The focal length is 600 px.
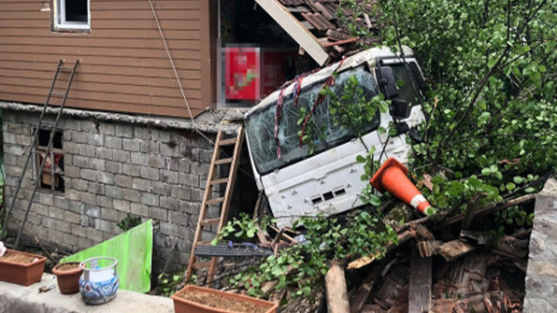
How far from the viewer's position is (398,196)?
6.09 metres

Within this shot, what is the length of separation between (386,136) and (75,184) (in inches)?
265

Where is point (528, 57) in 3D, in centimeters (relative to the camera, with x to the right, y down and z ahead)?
(253, -100, 595)

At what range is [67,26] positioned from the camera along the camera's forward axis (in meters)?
11.0

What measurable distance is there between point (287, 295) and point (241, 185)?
3384mm

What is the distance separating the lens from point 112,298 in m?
3.96

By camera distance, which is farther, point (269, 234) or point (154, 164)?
point (154, 164)

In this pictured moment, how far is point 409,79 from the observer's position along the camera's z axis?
7307mm

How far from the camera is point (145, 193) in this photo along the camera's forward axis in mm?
10207

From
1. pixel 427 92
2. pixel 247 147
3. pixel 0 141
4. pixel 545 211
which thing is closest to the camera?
pixel 545 211

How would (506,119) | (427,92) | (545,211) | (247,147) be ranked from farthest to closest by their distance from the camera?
(247,147), (427,92), (506,119), (545,211)

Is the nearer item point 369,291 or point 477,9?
point 369,291

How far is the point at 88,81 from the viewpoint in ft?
35.1

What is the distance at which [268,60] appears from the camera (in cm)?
931

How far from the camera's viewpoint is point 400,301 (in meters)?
5.79

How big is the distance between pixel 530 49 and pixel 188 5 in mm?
5378

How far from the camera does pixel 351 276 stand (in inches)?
239

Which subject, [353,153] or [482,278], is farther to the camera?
[353,153]

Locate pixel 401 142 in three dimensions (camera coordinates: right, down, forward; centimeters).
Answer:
(137, -16, 665)

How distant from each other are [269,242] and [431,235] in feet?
6.69

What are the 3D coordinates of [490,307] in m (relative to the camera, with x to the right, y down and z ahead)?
(1.97, 1.41, 5.51)

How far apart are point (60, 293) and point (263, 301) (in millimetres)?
1482

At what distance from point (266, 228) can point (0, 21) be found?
742 cm
